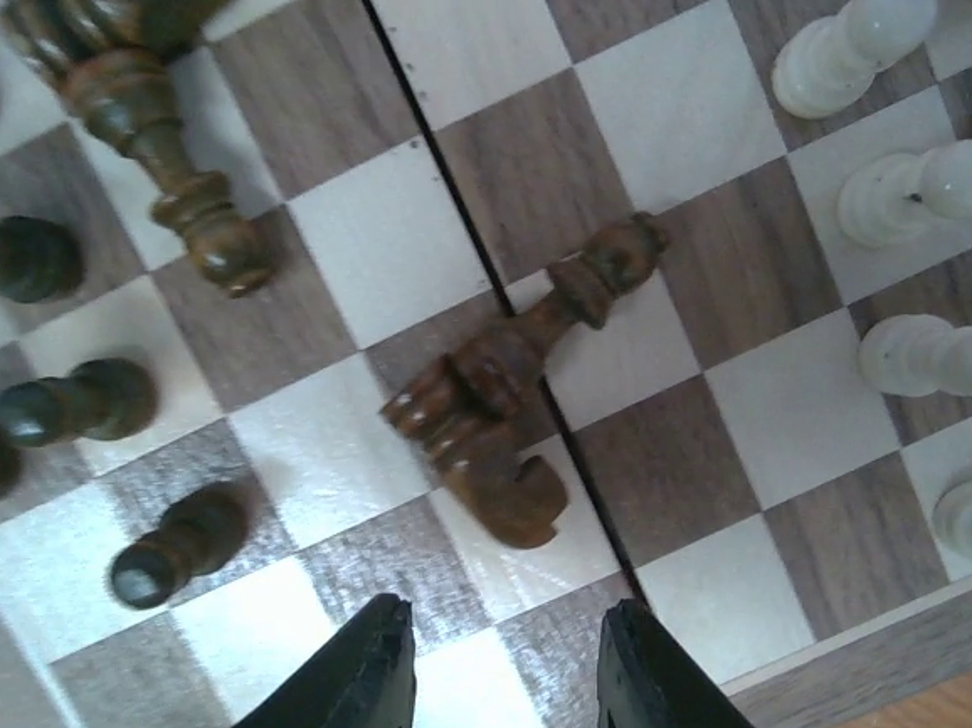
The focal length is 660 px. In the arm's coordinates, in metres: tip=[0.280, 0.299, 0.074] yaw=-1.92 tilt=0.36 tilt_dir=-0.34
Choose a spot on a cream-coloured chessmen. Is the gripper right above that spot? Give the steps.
Cream-coloured chessmen: at (925, 185)
Going straight down, the gripper lands at: (515, 559)
Offset right in the picture: about 0.064 m
Offset up in the picture: about 0.064 m
Picture right, in the arm's axes = (cos(yaw), sin(yaw)) = (cos(-1.92), sin(-1.92)) = (-0.342, -0.940)
Picture up, in the arm's axes = (-sin(yaw), cos(yaw)) = (0.940, -0.342)
Move = offset right * picture right + offset up * picture up = 0.064 * (-0.342, -0.940) + 0.064 * (0.940, -0.342) = (0.038, -0.082) m
New position = tip + move = (0.280, 0.299) + (0.038, -0.082) = (0.318, 0.217) m
Length of the move = sqrt(0.038^2 + (-0.082)^2) = 0.090 m
Lined up (within 0.02 m)? 0.090 >= 0.02, so no
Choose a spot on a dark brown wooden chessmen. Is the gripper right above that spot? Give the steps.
Dark brown wooden chessmen: at (68, 404)
Going straight down, the gripper lands at: (515, 559)
Offset right in the picture: about -0.072 m
Offset up in the picture: about 0.031 m
Picture right, in the arm's axes = (cos(yaw), sin(yaw)) = (cos(-1.92), sin(-1.92)) = (-0.342, -0.940)
Picture up, in the arm's axes = (-sin(yaw), cos(yaw)) = (0.940, -0.342)
Move = offset right * picture right + offset up * picture up = -0.072 * (-0.342, -0.940) + 0.031 * (0.940, -0.342) = (0.054, 0.057) m
New position = tip + move = (0.280, 0.299) + (0.054, 0.057) = (0.334, 0.356) m
Length of the move = sqrt(0.054^2 + 0.057^2) = 0.079 m
Lined up (within 0.02 m)? 0.079 >= 0.02, so no
